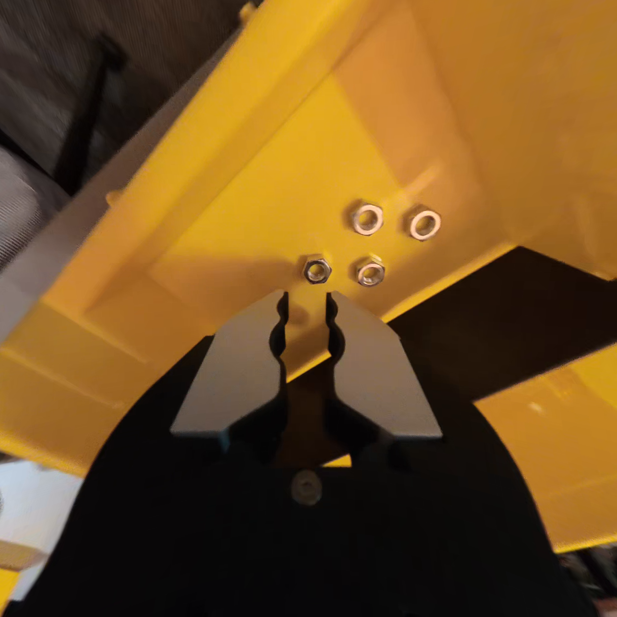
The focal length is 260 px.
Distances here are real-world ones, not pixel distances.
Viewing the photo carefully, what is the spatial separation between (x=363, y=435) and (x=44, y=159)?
1.154 m

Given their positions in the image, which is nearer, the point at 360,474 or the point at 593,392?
the point at 360,474

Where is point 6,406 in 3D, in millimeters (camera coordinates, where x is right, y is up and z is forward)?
(-105, -34, 90)

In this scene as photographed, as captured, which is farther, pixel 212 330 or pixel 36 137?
pixel 36 137

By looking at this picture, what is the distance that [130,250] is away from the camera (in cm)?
10.8

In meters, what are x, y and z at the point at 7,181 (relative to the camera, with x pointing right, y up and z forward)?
(-0.239, 0.101, 0.205)

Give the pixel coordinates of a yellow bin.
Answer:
(234,233)

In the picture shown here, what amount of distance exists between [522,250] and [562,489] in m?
0.161

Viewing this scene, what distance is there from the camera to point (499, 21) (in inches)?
3.14

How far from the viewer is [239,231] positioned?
0.151 metres

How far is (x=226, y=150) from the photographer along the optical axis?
0.096 meters

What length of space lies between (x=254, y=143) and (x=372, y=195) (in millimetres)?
66

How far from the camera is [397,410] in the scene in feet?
0.230

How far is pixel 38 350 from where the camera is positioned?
0.343 ft

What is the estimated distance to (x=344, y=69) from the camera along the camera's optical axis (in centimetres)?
11.3

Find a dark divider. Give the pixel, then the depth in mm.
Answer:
(501, 317), 129 mm

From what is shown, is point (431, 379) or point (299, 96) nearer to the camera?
point (431, 379)

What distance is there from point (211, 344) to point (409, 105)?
137mm

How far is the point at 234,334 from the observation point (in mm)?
96
